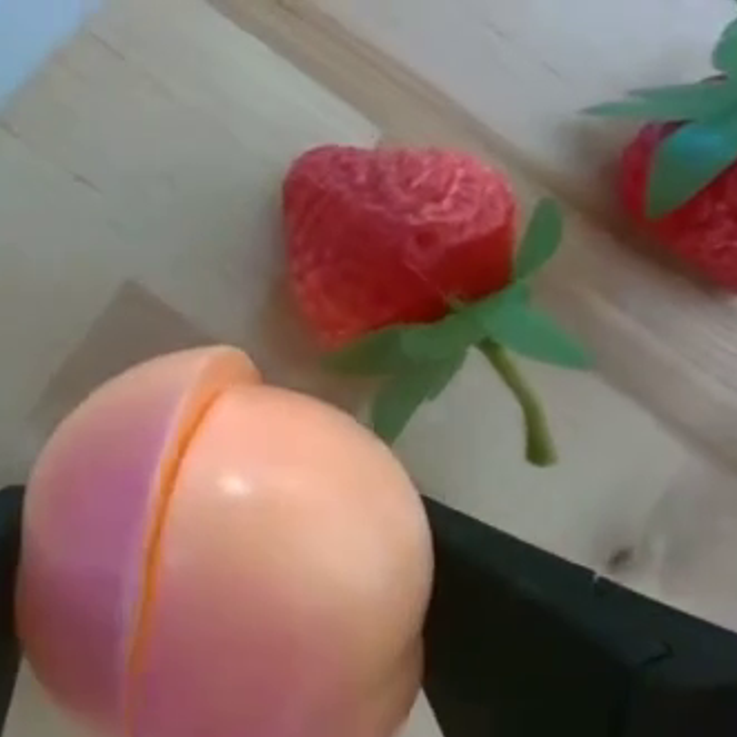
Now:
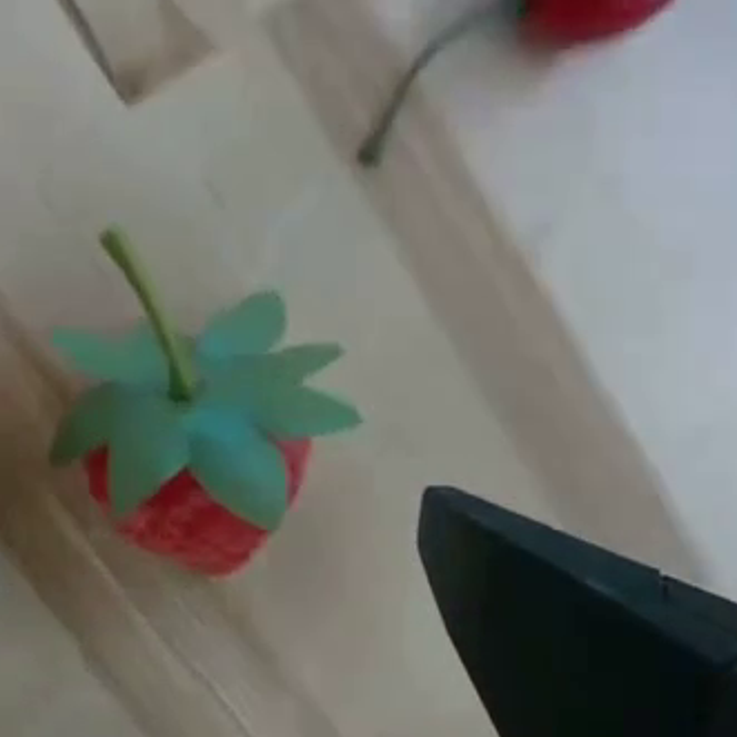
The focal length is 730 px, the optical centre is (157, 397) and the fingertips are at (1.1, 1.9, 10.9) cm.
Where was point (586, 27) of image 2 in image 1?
out of view
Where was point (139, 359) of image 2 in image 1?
[710, 98]
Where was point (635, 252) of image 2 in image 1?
out of view
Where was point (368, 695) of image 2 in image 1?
out of view
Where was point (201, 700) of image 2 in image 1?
out of view
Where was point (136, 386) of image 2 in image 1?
[726, 108]
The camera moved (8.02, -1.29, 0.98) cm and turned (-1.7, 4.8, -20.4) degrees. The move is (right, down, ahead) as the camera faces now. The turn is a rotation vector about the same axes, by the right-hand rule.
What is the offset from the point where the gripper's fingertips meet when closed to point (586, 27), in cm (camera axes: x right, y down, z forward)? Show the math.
In image 1: out of view, so can't triangulate
Depth ≈ 10.8 cm
Right of the camera ≈ 6.5 cm
Down from the camera ≈ -5.6 cm
From the fingertips = (right, down, depth) - fingertips = (6.5, -5.6, 10.8) - (1.1, 1.9, 10.9) = (5.4, -7.5, -0.1) cm
If I closed now, would that point be between the fingertips? no
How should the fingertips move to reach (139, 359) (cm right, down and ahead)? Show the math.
In image 1: (710, 98)
Lens distortion: small
Without the rotation = (710, 98) rotated by (1.7, -4.8, 20.4) degrees = (692, 283)
Shift in x = 692 - 139 = 553 px
Pixels from centre = 692 - 157 = 535 px
Depth = (focal length * move right - pixels from centre * move ahead) / shift = (730 * 8.02 - 535 * 0.98) / 553 = (5854.6 - 524.3) / 553 = 5330.3 / 553 = 9.6 cm
Right of the camera = (x - centre x) * depth / focal length = (139 - 157) * 9.6 / 730 = -0.2 cm
Down from the camera = (y - centre y) * depth / focal length = (359 - 397) * 9.6 / 730 = -0.5 cm
From the fingertips = (right, down, depth) - fingertips = (-0.2, -0.5, 9.6) - (1.1, 1.9, 10.9) = (-1.3, -2.4, -1.3) cm
If I closed now, would that point be between the fingertips? no
